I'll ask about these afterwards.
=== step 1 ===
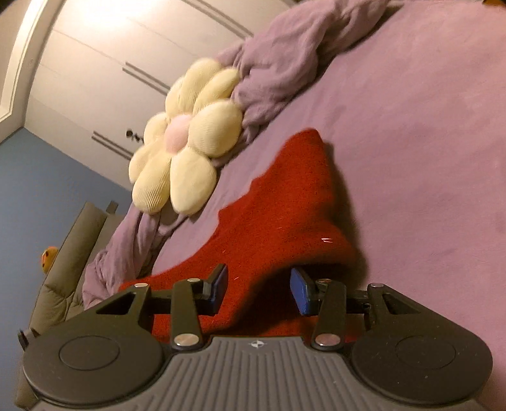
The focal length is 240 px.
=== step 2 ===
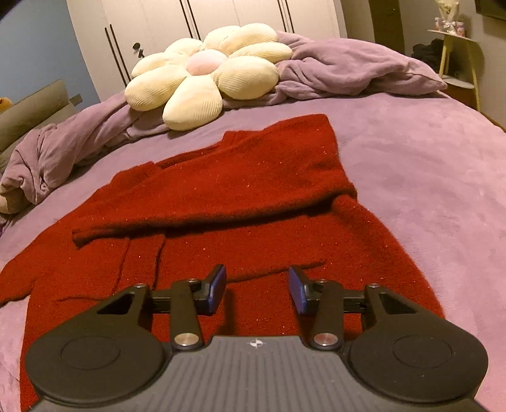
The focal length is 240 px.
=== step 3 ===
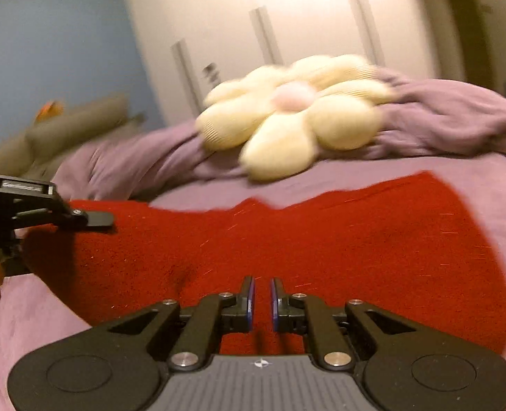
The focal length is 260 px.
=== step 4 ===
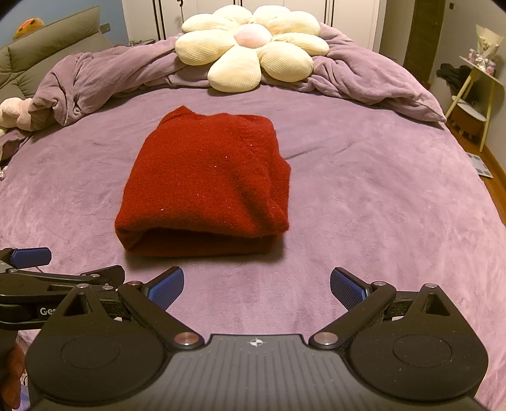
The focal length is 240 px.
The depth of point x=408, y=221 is 31.2 cm.
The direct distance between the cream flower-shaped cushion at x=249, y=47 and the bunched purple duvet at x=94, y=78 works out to 54.6 cm.
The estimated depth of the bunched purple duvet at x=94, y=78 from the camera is 57.1 cm.
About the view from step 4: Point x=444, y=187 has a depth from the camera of 35.8 cm.
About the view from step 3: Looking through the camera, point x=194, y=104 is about 222.1 cm away.
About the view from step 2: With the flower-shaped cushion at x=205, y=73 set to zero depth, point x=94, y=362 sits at -55.1 cm.
